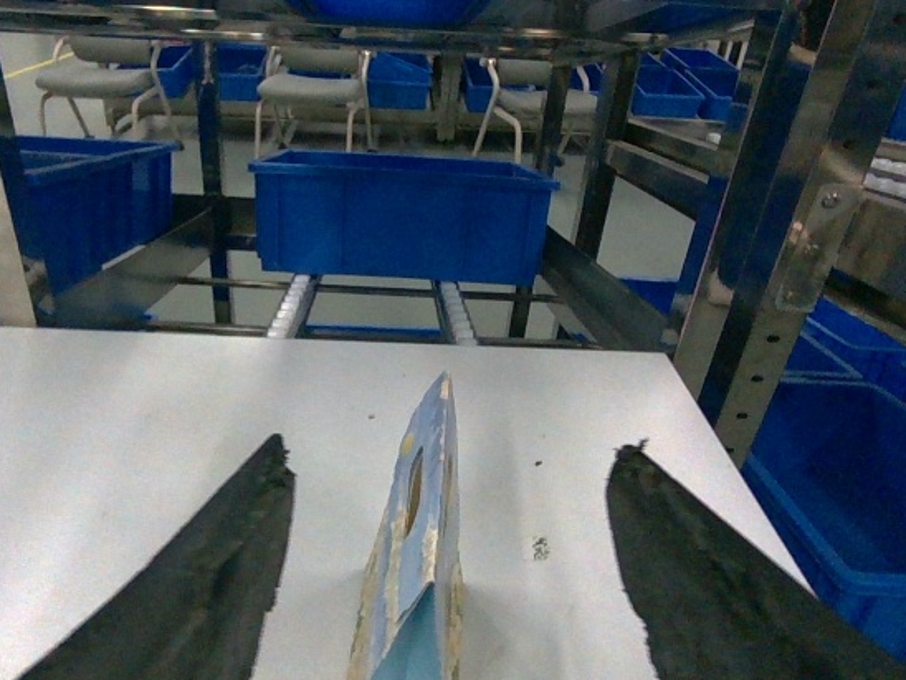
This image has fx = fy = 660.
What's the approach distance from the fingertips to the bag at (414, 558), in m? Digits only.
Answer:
0.084
